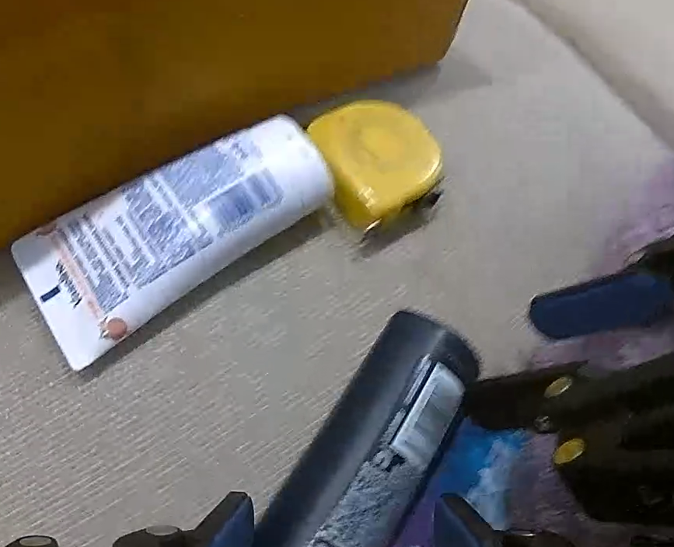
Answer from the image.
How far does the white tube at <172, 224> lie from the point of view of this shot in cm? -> 17.4
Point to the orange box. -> <110, 30>
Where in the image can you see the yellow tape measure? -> <375, 158>
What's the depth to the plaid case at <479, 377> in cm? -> Not found.
